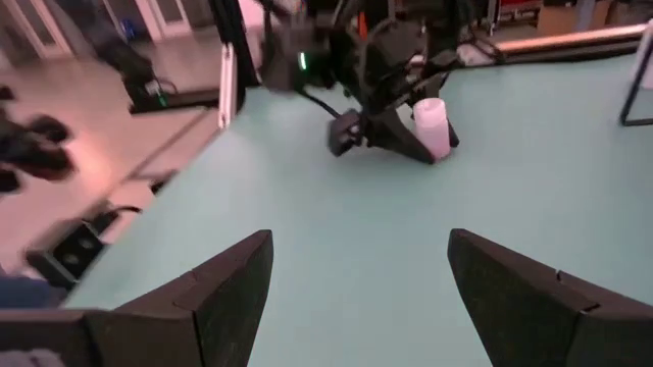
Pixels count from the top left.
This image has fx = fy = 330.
Query: Tell me if the bottle @ column 431, row 126 is wider than 3 in.
Result: No
